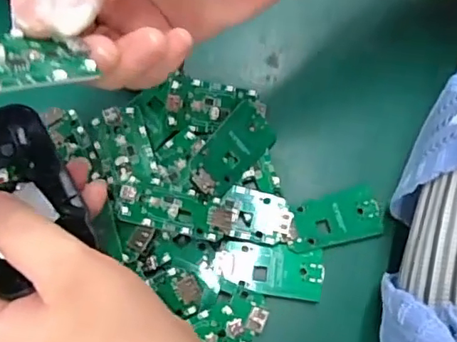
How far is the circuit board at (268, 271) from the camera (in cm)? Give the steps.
Opposite edges: (211, 261), (324, 278)
True size ≈ 6.7 cm
Size in pixels = √((324 - 211)² + (278 - 261)²) = 114 px
Focal length ≈ 550 px
Distance from the camera = focal length × true size / size in pixels = 550 × 6.7 / 114 = 32.3 cm
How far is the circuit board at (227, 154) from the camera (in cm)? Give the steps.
Opposite edges: (263, 115), (194, 189)
True size ≈ 6.2 cm
Size in pixels = √((263 - 194)² + (189 - 115)²) = 101 px
Distance from the camera = focal length × true size / size in pixels = 550 × 6.2 / 101 = 33.8 cm
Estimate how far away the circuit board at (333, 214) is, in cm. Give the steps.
Opposite edges: (294, 229), (383, 209)
True size ≈ 5.5 cm
Size in pixels = √((383 - 294)² + (229 - 209)²) = 91 px
Distance from the camera = focal length × true size / size in pixels = 550 × 5.5 / 91 = 33.2 cm
